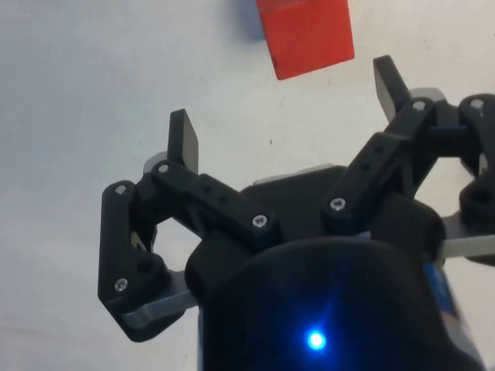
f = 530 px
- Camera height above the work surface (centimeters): 32
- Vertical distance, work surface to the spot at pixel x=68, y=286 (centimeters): 0
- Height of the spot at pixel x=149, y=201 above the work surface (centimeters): 20
